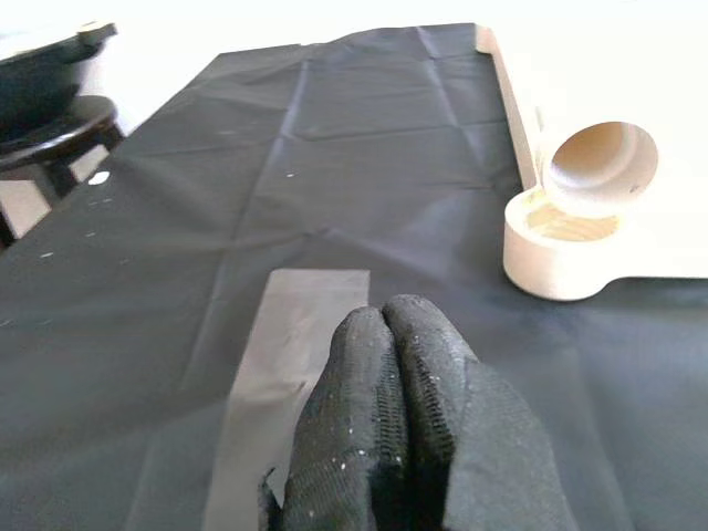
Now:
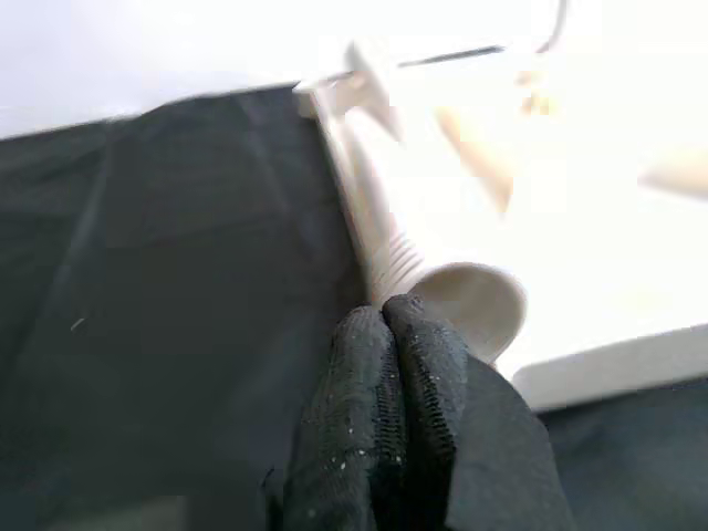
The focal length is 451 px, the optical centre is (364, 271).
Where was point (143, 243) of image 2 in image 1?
[336, 133]
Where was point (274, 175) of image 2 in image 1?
[447, 96]
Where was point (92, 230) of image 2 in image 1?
[297, 120]
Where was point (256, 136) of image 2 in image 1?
[432, 65]
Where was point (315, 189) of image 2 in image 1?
[483, 110]
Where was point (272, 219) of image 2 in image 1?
[443, 128]
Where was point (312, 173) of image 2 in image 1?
[481, 98]
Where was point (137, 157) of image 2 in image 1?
[330, 73]
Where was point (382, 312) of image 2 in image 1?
on the gripper
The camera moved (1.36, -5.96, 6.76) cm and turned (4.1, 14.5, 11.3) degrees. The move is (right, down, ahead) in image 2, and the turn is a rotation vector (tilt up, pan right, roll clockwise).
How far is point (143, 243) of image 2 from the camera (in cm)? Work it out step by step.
Same point in image 1: (336, 133)
Lens distortion: small
Corrected for the turn = (336, 133) rotated by (-4.1, -14.5, -11.3) degrees = (194, 181)
Disparity in y = 181 − 243 = -62 px
Pixels from centre = 181 − 271 = -90 px
Depth = (focal length × move down − pixels from centre × move ahead) ÷ disparity = (451 × (-5.96) − (-90) × 6.76) ÷ (-62) = (-2687.96 − (-608.4)) ÷ (-62) = -2079.56 ÷ (-62) = 33.5 cm
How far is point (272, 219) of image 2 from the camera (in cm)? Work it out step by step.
Same point in image 1: (443, 128)
Lens distortion: small
Corrected for the turn = (443, 128) rotated by (-4.1, -14.5, -11.3) degrees = (303, 162)
Disparity in y = 162 − 219 = -57 px
Pixels from centre = 162 − 271 = -109 px
Depth = (focal length × move down − pixels from centre × move ahead) ÷ disparity = (451 × (-5.96) − (-109) × 6.76) ÷ (-57) = (-2687.96 − (-736.84)) ÷ (-57) = -1951.12 ÷ (-57) = 34.2 cm
